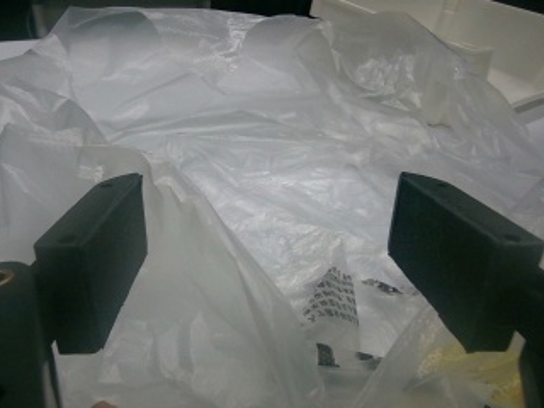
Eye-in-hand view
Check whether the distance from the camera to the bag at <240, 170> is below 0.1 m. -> No
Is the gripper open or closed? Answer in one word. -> Open
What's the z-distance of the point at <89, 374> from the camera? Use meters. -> 0.124 m
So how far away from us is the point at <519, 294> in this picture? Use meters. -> 0.078 m
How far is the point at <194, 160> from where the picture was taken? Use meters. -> 0.254 m
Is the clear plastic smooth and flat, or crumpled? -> Crumpled
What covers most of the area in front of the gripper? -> Translucent plastic sheeting or bags
